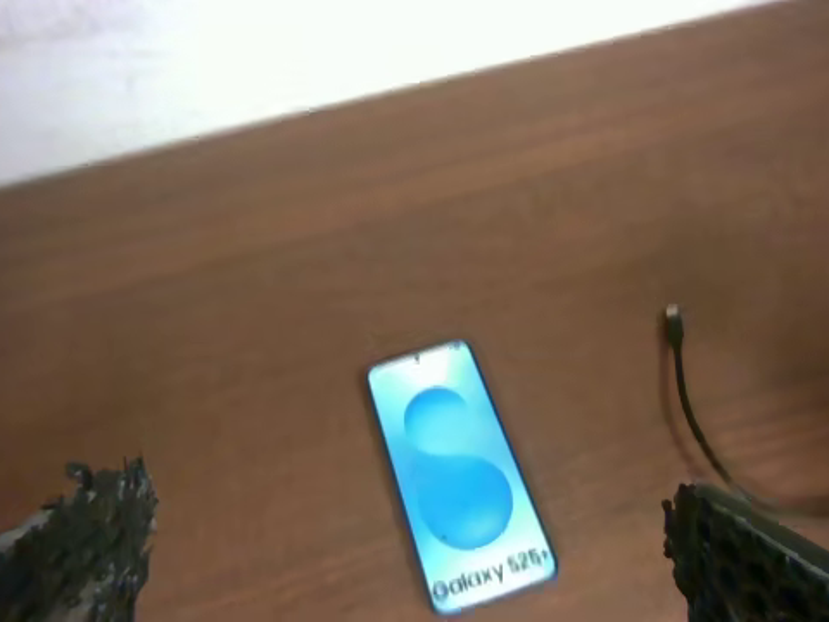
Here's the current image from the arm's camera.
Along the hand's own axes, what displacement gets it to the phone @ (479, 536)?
34 millimetres right, 187 millimetres down and 163 millimetres forward
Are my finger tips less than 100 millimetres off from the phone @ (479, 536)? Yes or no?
No
